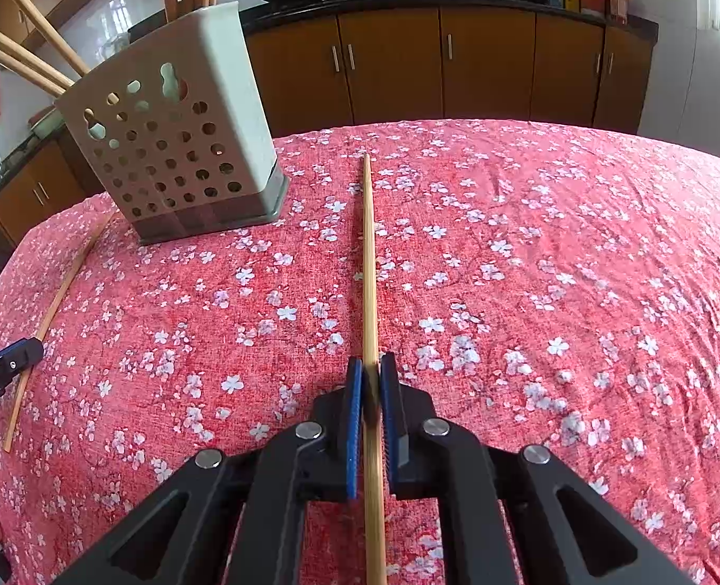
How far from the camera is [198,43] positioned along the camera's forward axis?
0.111 m

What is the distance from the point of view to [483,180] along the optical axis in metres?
0.212

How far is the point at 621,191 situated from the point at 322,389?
0.869ft

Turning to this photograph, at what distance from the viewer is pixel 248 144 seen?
0.171 meters

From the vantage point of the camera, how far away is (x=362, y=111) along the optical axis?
119.4cm

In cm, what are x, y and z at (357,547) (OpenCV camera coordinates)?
(-0.2, 9.1, 8.9)

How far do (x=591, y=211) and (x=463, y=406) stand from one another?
0.168m

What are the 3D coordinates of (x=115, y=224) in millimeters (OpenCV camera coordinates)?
(-255, -69, 262)

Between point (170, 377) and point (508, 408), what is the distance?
0.159 metres

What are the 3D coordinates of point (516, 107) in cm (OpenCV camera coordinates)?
(69.1, -82.2, 115.5)

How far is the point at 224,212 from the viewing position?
0.205 meters

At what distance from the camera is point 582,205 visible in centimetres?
18.4

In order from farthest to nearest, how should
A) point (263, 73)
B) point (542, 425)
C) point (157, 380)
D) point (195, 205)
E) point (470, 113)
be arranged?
point (470, 113), point (263, 73), point (195, 205), point (157, 380), point (542, 425)

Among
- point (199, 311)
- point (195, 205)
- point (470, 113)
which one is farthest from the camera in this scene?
point (470, 113)

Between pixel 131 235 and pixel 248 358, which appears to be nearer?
pixel 248 358

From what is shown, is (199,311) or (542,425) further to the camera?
(199,311)

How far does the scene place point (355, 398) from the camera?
0.090 m

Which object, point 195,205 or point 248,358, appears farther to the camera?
point 195,205

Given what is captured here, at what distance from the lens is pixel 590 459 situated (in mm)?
91

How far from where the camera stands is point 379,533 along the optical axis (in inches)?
3.52

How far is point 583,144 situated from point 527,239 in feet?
0.605

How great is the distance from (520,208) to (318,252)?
131 mm

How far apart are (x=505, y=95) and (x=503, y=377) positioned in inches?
56.90
